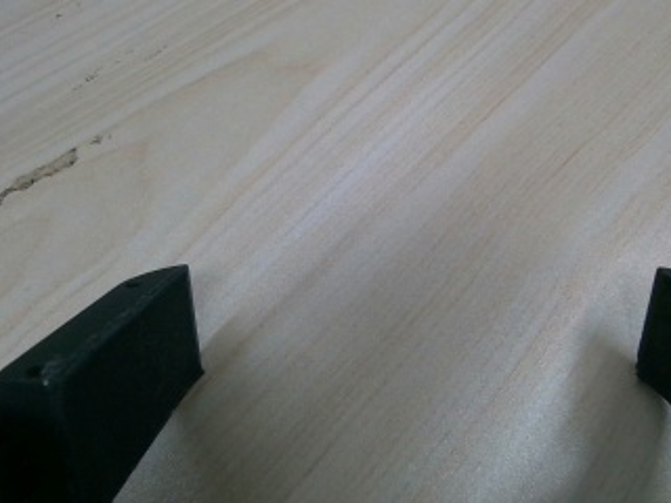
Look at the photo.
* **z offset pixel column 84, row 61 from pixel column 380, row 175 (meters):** 0.03
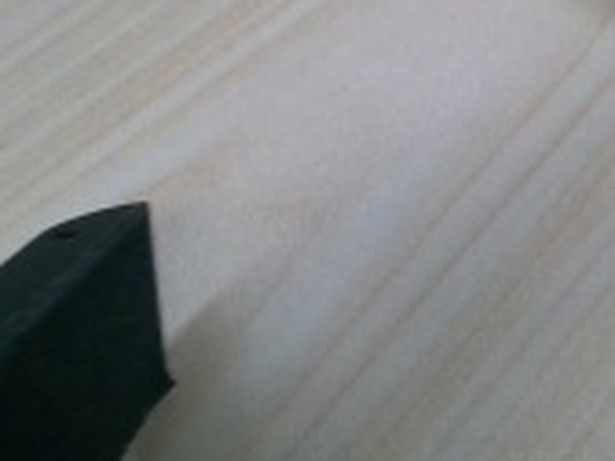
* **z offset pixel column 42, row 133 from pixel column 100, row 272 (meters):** 0.05
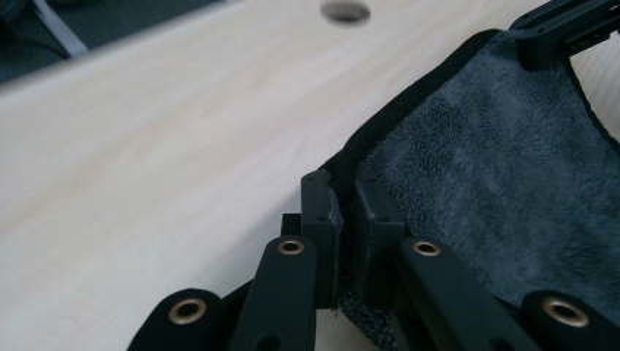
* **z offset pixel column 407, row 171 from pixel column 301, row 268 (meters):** 0.07
